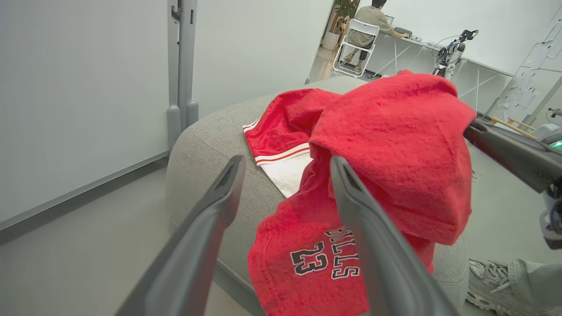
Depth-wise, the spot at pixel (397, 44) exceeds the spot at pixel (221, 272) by 2.91 metres.
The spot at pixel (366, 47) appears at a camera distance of 3.15 metres.
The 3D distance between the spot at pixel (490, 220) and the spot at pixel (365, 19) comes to 2.95 metres.
